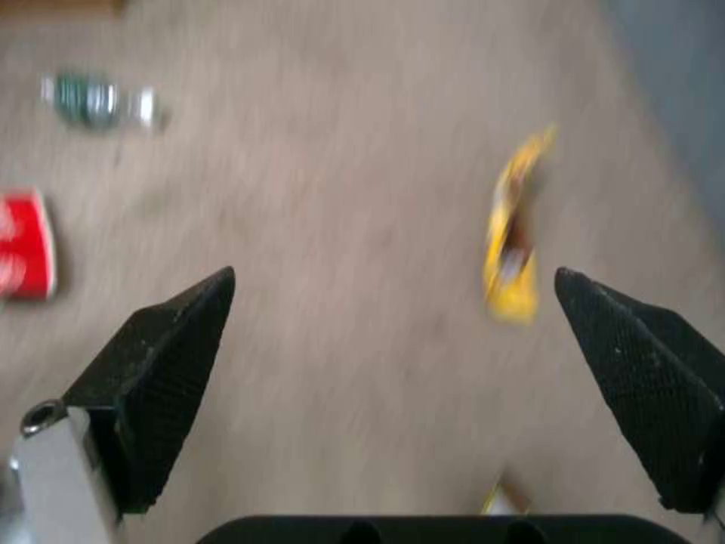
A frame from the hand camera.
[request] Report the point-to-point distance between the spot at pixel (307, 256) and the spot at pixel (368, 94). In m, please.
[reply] 0.253 meters.
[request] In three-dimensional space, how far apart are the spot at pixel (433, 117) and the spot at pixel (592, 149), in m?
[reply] 0.231 meters.
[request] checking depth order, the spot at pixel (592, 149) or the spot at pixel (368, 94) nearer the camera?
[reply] The spot at pixel (592, 149).
